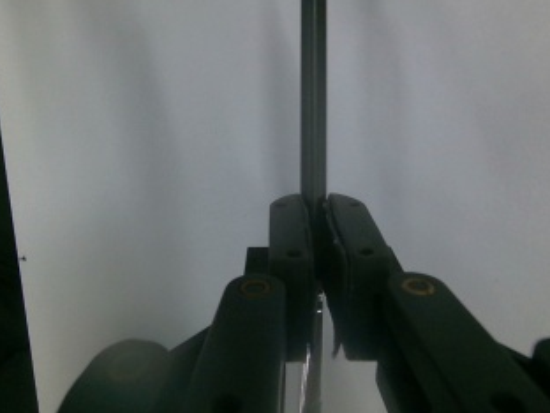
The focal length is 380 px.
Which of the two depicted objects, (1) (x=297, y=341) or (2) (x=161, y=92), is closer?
(1) (x=297, y=341)

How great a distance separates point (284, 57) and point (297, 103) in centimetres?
2.0

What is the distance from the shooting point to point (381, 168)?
0.147 metres

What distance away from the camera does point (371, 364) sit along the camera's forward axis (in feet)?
0.457

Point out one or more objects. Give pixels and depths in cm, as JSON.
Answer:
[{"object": "stick", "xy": [312, 99], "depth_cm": 8.9}]

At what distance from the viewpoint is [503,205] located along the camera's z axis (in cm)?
14.3

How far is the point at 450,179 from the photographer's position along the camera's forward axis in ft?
0.476

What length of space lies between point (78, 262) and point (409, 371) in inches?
5.35

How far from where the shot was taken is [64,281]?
0.501 feet

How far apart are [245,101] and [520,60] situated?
4.30 inches

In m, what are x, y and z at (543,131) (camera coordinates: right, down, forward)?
(0.103, -0.029, 0.144)

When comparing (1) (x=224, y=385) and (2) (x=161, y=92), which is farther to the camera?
(2) (x=161, y=92)

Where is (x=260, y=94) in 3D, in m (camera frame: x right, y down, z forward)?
(-0.006, -0.045, 0.154)

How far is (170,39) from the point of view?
15.9 cm

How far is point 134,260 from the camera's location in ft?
0.496

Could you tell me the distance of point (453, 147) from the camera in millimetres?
146
